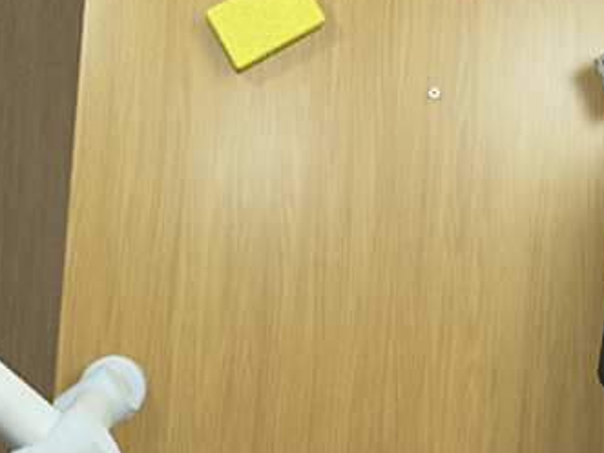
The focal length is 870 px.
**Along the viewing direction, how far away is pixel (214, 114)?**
98.9 centimetres

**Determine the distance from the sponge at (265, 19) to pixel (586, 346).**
51.7 centimetres

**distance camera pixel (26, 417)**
60.4 centimetres

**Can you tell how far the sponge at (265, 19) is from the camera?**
97.1 centimetres

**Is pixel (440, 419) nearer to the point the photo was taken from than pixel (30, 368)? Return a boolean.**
true

